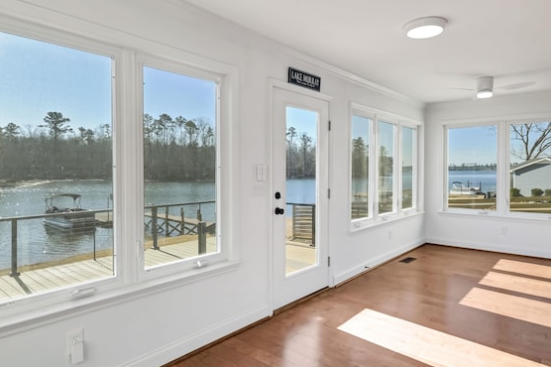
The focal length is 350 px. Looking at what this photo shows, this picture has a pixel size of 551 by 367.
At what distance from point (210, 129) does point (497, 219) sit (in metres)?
5.07

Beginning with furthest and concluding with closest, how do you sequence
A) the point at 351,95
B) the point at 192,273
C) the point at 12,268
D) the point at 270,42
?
1. the point at 351,95
2. the point at 270,42
3. the point at 192,273
4. the point at 12,268

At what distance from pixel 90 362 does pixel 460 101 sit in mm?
6063

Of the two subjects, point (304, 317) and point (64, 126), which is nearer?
point (64, 126)

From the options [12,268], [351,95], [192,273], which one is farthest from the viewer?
[351,95]

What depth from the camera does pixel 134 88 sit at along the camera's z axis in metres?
2.28

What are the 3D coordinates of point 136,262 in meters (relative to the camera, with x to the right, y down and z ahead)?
(-0.90, 0.51, 2.33)

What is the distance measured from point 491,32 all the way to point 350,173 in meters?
2.01

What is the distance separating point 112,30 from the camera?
7.02 feet

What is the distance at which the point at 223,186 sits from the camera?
9.36 ft

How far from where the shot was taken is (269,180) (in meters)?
3.19

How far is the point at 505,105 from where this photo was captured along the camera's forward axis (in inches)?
212

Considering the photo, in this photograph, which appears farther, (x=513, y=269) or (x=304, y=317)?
(x=513, y=269)

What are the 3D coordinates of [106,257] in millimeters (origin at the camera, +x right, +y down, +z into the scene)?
(-1039, 454, 2223)

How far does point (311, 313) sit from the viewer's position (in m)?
3.29

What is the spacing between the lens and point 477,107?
5.63 metres

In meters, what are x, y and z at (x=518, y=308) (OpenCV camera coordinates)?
(2.36, 1.21, 3.33)

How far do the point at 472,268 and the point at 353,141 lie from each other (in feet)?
7.93

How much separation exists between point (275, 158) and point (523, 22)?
7.41 ft

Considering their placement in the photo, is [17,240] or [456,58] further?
[456,58]

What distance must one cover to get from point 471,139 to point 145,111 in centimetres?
545

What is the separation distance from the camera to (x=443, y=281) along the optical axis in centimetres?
419

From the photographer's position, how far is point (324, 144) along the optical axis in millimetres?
3795
